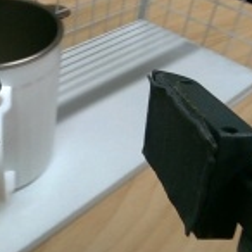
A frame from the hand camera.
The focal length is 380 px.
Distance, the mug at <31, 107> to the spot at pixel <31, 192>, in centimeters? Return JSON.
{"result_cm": 7.1}
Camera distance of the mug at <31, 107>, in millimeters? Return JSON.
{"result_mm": 195}
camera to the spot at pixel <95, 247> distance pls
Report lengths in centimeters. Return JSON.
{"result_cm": 23.7}
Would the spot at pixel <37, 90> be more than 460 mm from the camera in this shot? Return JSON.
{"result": false}
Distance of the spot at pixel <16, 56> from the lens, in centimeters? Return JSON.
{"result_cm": 24.5}
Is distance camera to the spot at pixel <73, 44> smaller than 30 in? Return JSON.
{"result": true}
